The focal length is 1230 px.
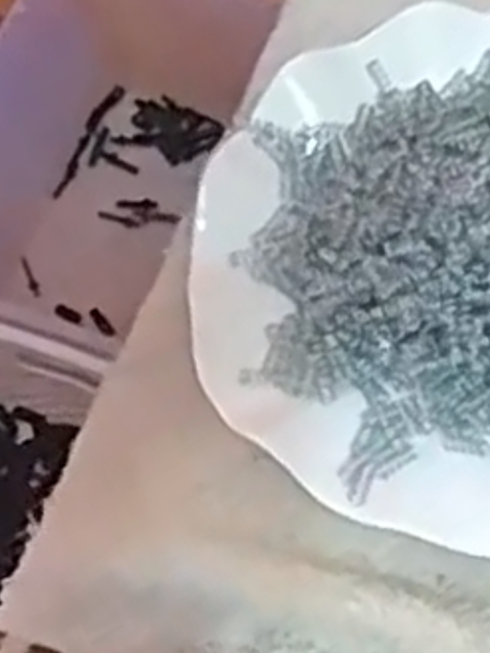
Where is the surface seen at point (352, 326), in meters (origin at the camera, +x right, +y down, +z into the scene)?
(0.033, 0.000, 0.375)

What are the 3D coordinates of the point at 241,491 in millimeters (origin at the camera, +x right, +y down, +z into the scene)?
(-1, 50, 375)

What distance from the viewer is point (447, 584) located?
356 mm

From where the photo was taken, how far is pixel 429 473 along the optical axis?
359 millimetres

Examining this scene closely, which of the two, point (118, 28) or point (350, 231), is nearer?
point (350, 231)

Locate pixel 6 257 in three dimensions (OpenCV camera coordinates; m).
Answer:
(-0.185, -0.053, 0.988)

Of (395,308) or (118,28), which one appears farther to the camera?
(118,28)

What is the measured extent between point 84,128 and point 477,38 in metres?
0.638

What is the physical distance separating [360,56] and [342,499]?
0.508 ft

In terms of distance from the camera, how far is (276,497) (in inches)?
14.61

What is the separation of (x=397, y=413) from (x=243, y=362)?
0.163 feet

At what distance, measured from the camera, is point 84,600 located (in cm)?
36.6

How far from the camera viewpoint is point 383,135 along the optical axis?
405 mm

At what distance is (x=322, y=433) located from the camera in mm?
364

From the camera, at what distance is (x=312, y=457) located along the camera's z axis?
0.358 meters

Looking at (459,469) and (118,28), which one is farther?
(118,28)

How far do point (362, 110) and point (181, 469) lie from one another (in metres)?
0.133

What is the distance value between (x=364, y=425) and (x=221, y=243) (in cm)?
7.5

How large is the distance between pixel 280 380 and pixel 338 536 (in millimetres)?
50

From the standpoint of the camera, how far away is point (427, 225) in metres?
0.367

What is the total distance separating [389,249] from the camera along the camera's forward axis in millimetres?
372
